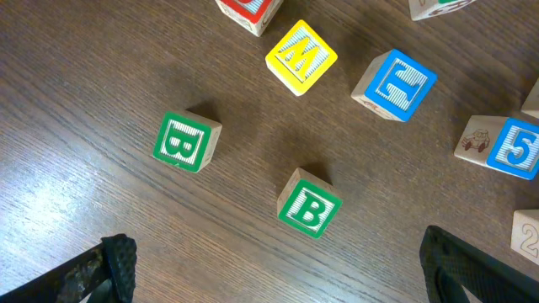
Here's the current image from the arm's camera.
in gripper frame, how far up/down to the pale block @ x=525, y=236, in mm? down: 61 mm
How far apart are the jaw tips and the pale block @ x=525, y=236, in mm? 199 mm
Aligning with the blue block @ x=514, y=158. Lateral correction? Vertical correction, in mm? right: 142 mm, up: 0 mm
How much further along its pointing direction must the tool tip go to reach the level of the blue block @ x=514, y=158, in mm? 68 mm
